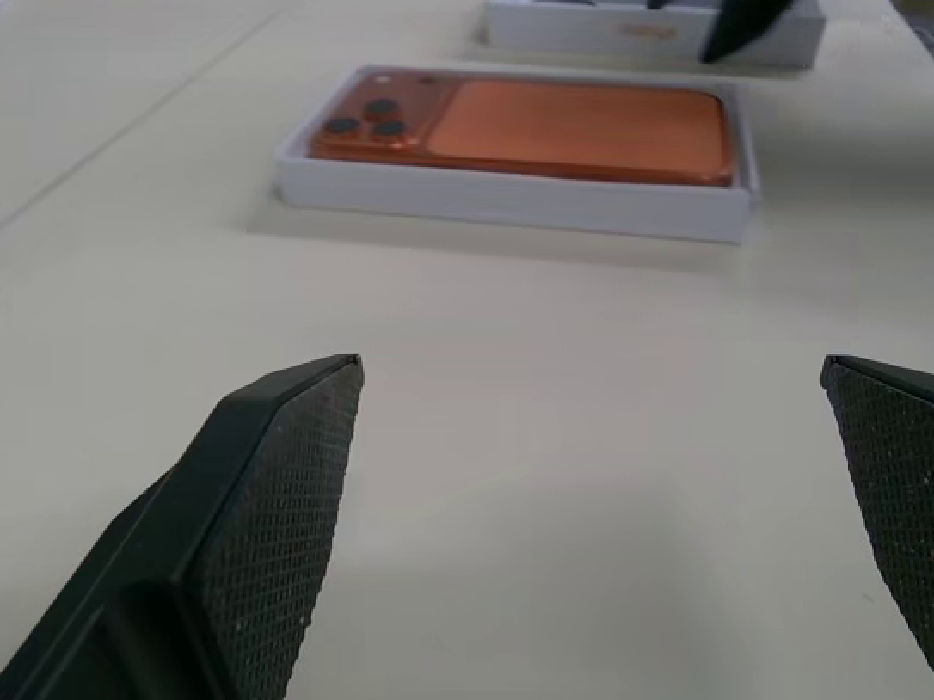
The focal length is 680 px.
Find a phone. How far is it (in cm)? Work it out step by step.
Position in the image: (470, 121)
Opposite edges: (332, 110), (731, 141)
Apparent size = sqrt((731 - 332)^2 + (141 - 110)^2) = 400 px
Physical size: about 15.6 cm
Depth = focal length * physical size / apparent size = 680 * 15.6 / 400 = 26.5 cm
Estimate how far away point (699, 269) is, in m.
0.224
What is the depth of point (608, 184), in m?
0.233
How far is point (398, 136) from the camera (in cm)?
25.2
